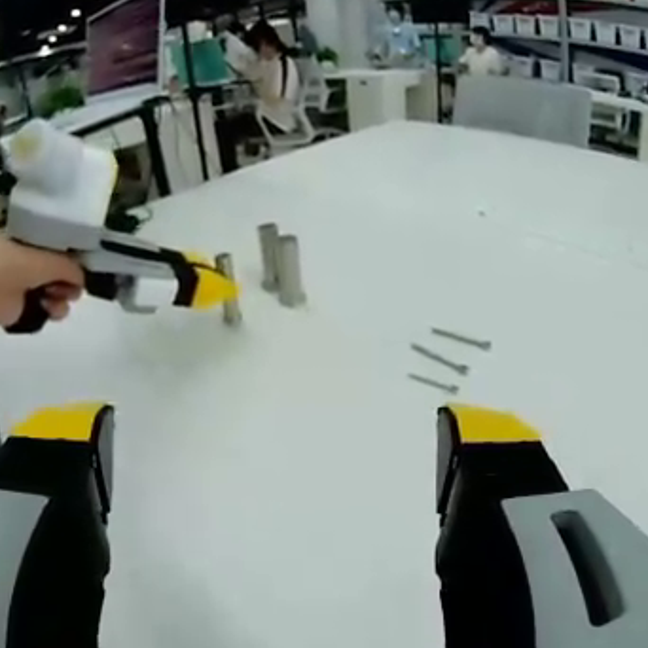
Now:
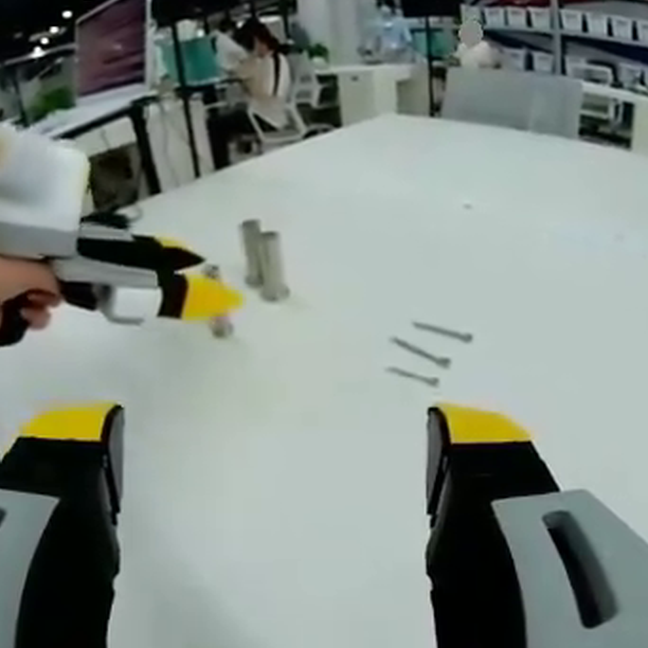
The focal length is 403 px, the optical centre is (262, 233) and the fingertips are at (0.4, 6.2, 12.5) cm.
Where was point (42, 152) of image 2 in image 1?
[71, 146]
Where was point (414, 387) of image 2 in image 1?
[432, 394]
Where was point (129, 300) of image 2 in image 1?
[150, 290]
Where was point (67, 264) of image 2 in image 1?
[92, 256]
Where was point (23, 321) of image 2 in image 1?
[43, 311]
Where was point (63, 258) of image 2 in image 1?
[87, 251]
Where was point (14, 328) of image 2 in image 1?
[35, 318]
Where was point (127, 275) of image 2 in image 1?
[148, 267]
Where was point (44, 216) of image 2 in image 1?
[72, 209]
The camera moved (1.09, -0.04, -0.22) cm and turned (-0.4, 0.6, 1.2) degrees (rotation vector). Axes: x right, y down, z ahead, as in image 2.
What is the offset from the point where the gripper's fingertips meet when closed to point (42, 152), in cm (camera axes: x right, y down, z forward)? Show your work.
Match in image 1: (71, 146)
Lens distortion: too large to triangulate
Depth by eye ~ 19.8 cm
Right of the camera ~ -12.3 cm
Down from the camera ~ -4.5 cm
From the fingertips = (right, down, depth) - fingertips = (-12.3, -4.5, 19.8) - (0.4, 6.2, 12.5) = (-12.7, -10.7, 7.3) cm
Would the fingertips close on that exact spot? no
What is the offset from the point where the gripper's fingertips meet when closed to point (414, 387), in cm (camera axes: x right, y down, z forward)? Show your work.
Match in image 1: (432, 394)
Lens distortion: too large to triangulate
Depth by eye ~ 25.3 cm
Right of the camera ~ 10.6 cm
Down from the camera ~ 10.7 cm
From the fingertips = (right, down, depth) - fingertips = (10.6, 10.7, 25.3) - (0.4, 6.2, 12.5) = (10.2, 4.5, 12.8) cm
Would the fingertips close on that exact spot? no
